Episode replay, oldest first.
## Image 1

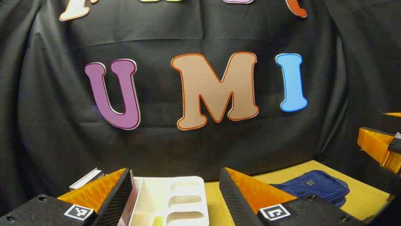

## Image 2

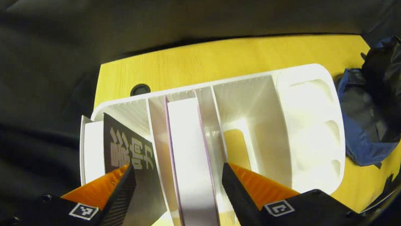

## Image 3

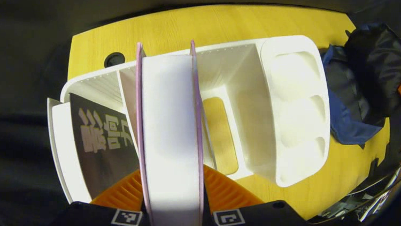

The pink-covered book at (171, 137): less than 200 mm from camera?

Yes

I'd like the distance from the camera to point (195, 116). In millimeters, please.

Roughly 104 mm from the viewpoint.

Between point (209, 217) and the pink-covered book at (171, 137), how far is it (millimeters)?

It comes to 59 mm.

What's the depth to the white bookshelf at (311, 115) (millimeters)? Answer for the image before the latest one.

211 mm.

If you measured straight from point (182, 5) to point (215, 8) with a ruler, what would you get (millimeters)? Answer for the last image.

About 89 mm apart.

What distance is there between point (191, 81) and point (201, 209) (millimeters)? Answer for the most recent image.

The distance is about 92 mm.

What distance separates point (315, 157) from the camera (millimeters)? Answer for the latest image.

Somewhere near 214 mm.

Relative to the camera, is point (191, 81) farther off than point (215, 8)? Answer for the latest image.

No

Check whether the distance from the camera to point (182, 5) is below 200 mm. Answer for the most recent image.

No

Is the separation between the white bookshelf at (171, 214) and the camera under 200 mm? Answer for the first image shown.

No

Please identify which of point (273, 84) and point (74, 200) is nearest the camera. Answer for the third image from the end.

I'd say point (74, 200).

